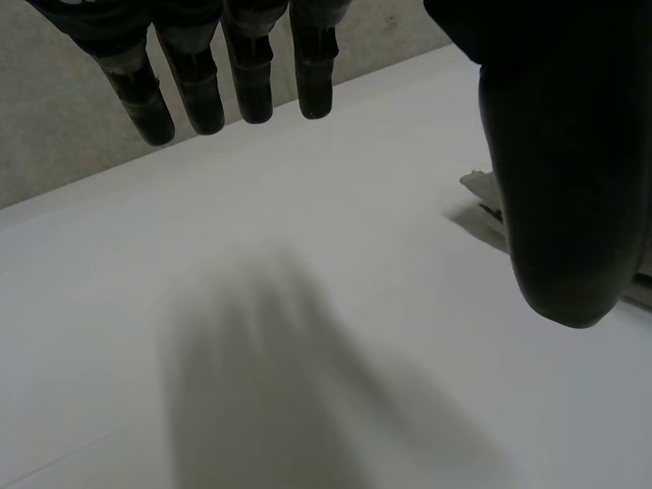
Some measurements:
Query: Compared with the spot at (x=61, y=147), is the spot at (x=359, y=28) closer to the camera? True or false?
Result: false
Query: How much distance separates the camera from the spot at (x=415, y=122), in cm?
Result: 45.5 cm
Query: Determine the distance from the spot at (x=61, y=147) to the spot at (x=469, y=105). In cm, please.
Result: 57.6 cm
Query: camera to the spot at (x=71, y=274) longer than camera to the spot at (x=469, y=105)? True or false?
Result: false
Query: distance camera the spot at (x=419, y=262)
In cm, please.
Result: 24.4 cm
